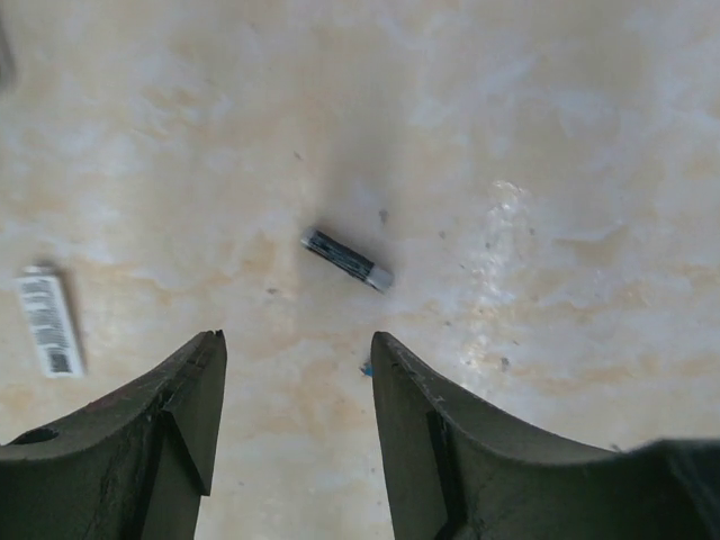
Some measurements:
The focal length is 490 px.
how far left-right is the blue cylindrical battery relative to the hand
A rough figure will do. -> Right 0.01 metres.
Robot self-check: advance 0.03 metres in gripper direction; still short of the blue cylindrical battery? -> Yes.
